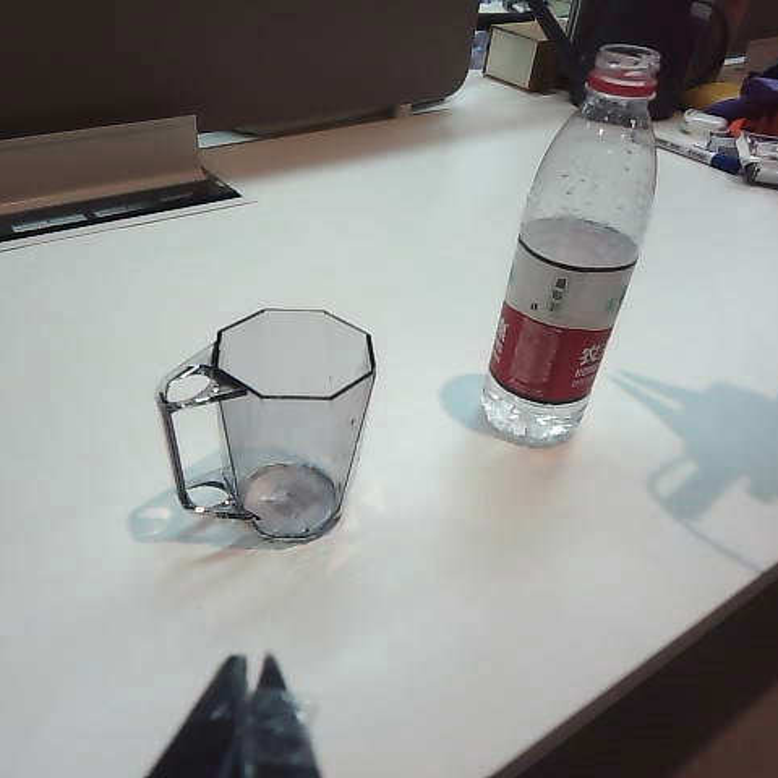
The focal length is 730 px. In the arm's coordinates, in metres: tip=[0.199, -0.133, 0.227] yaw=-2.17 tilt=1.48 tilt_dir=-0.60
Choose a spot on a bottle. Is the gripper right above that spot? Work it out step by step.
Bottle: pixel (568, 292)
Spot straight below the gripper: below the picture
Error right in the picture: about 0.139 m
Error up in the picture: about 0.306 m
Picture right, in the arm's axes = (cos(yaw), sin(yaw)) = (cos(-2.17), sin(-2.17)) = (-0.564, -0.826)
Picture up, in the arm's axes = (-sin(yaw), cos(yaw)) = (0.826, -0.564)
Move = error right * picture right + error up * picture up = 0.139 * (-0.564, -0.826) + 0.306 * (0.826, -0.564) = (0.174, -0.287) m
New position = tip + move = (0.199, -0.133) + (0.174, -0.287) = (0.373, -0.420) m
Length of the move = sqrt(0.174^2 + (-0.287)^2) = 0.336 m
Lined up (within 0.02 m)? 0.336 >= 0.02, so no
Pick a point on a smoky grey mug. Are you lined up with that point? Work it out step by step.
Smoky grey mug: pixel (290, 407)
Spot straight below the gripper: below the picture
Error right in the picture: about -0.007 m
Error up in the picture: about 0.213 m
Picture right, in the arm's axes = (cos(yaw), sin(yaw)) = (cos(-2.17), sin(-2.17)) = (-0.564, -0.826)
Picture up, in the arm's axes = (-sin(yaw), cos(yaw)) = (0.826, -0.564)
Move = error right * picture right + error up * picture up = -0.007 * (-0.564, -0.826) + 0.213 * (0.826, -0.564) = (0.180, -0.114) m
New position = tip + move = (0.199, -0.133) + (0.180, -0.114) = (0.379, -0.247) m
Length of the move = sqrt(0.180^2 + (-0.114)^2) = 0.213 m
Lined up (within 0.02 m)? 0.213 >= 0.02, so no
